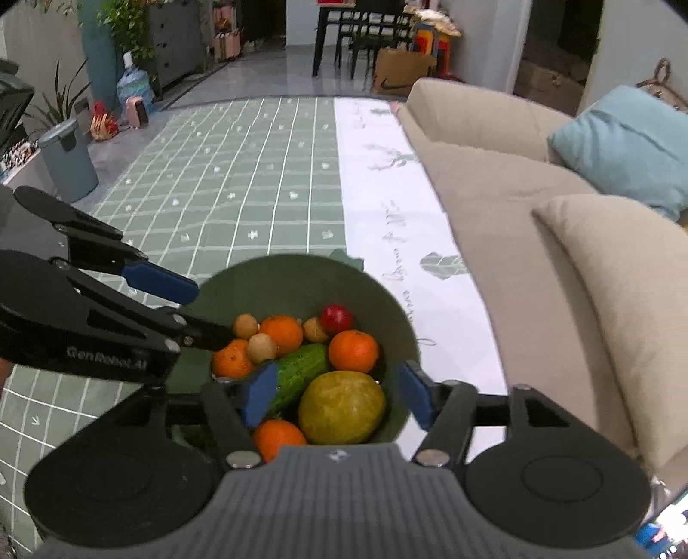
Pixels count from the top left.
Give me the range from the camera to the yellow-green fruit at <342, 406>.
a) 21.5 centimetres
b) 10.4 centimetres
a
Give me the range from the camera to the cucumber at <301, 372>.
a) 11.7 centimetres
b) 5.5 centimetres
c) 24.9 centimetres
c
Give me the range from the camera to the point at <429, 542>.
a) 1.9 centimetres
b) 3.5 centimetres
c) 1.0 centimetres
b
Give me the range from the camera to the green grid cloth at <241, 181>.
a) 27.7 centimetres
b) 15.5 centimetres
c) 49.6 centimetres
c
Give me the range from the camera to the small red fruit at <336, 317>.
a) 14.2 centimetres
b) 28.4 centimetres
b
